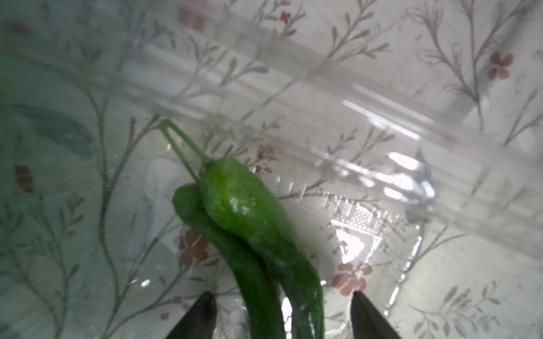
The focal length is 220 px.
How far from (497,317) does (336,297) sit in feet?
0.305

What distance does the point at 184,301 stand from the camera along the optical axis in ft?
0.334

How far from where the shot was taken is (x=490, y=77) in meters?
0.094

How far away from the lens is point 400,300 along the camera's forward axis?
108mm

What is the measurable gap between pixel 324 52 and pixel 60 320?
6.15 inches

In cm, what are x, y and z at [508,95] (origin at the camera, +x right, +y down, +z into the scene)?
(10.6, -3.1, 9.6)

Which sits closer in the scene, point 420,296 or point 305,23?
point 305,23

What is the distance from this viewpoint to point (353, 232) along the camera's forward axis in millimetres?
101

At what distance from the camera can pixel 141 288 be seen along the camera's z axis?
10.0cm

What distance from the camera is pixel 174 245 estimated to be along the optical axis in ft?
0.320

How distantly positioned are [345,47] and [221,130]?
5.9 centimetres

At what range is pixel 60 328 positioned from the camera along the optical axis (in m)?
0.100

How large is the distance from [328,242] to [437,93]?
0.254 feet

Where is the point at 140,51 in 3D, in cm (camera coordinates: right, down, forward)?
(-4.9, -4.1, 8.6)

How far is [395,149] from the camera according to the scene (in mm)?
96

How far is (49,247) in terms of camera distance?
9.5 centimetres

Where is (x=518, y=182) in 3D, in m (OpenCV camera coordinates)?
(0.119, 0.006, 0.102)

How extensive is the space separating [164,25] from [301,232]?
94 mm

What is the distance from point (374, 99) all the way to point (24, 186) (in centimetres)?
14.4
